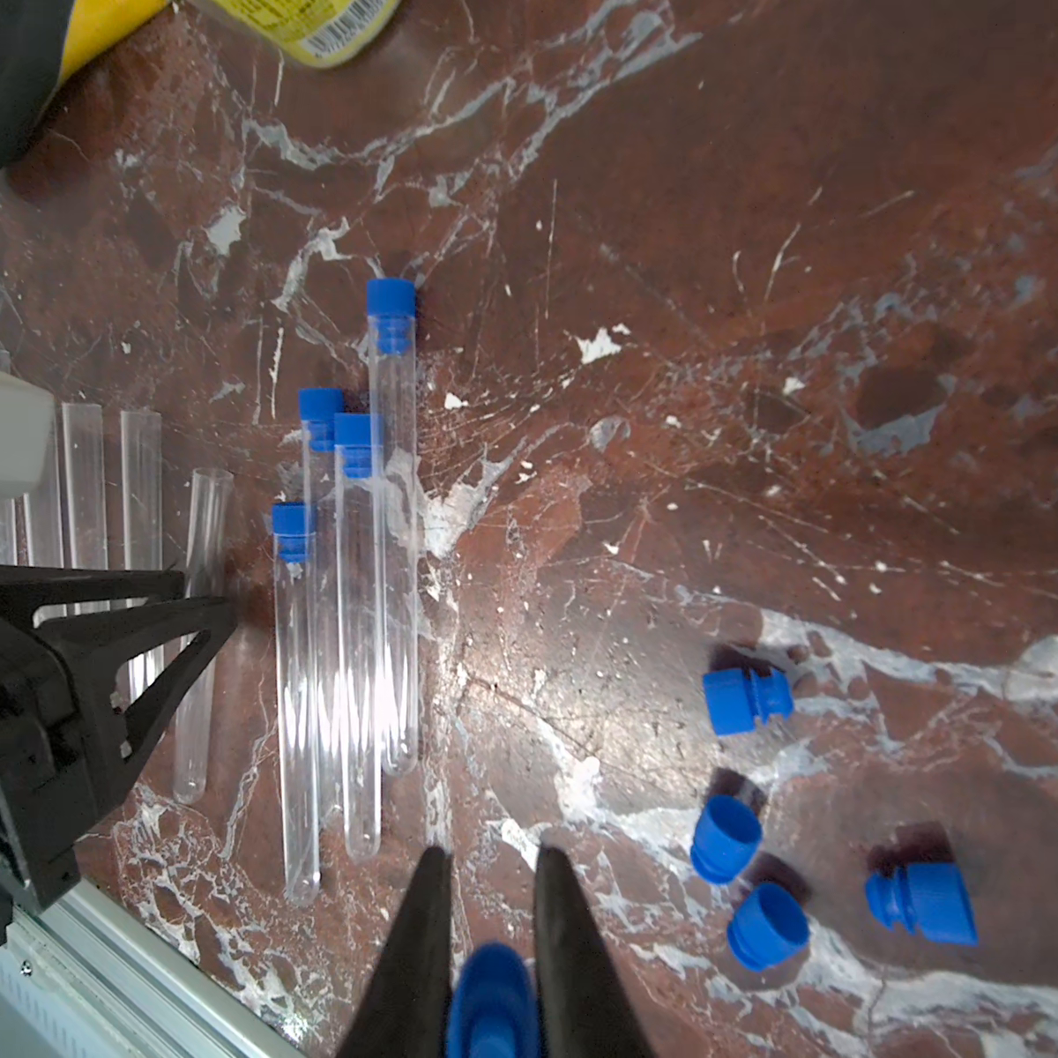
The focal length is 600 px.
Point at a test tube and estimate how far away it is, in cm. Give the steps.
Pixel: (299, 733)
Opposite edges: (290, 503), (304, 904)
Size in the image = √((304 − 290)² + (904 − 503)²) = 401 px
True size ≈ 16.7 cm
Distance from the camera = focal length × true size / size in the image = 600 × 16.7 / 401 = 25.0 cm
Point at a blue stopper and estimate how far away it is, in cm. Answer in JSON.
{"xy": [728, 828], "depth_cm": 16.0}
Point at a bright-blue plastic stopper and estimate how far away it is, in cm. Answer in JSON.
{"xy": [916, 894], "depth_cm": 14.2}
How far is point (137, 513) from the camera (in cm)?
27.7
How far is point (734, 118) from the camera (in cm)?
14.7
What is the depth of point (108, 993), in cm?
35.6
